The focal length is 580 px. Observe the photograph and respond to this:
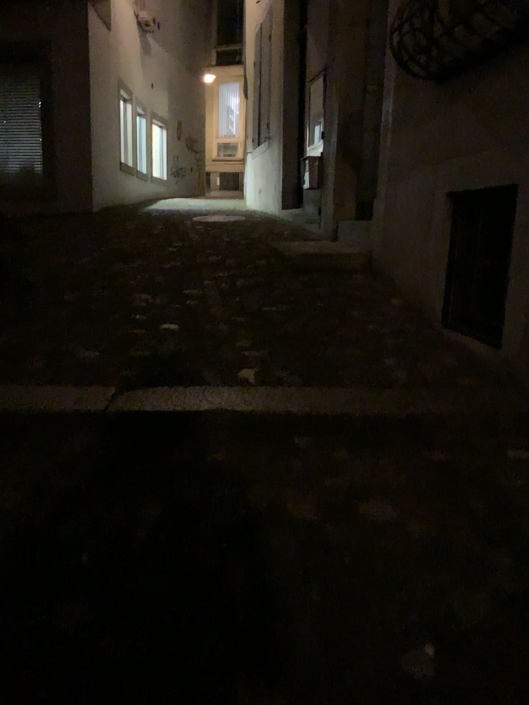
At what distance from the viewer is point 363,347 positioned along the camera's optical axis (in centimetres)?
294

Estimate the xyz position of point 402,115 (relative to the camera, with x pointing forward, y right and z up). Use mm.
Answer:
(3750, 893, 1474)

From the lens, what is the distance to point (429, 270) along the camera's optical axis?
3.41 meters

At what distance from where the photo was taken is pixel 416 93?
3.55 metres

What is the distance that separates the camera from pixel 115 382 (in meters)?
2.39

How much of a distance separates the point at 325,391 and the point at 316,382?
13 cm

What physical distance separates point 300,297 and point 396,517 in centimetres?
212

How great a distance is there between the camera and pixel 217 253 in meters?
4.85

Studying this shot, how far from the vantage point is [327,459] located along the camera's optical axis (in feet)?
6.71

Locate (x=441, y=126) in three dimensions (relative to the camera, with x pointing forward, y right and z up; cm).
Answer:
(322, 98, 121)

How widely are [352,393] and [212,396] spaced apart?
57 centimetres

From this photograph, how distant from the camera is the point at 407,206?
3.71 meters

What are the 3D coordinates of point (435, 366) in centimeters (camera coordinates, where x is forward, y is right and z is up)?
(274, 81, -10)

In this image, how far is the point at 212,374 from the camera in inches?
99.3

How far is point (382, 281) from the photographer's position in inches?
164
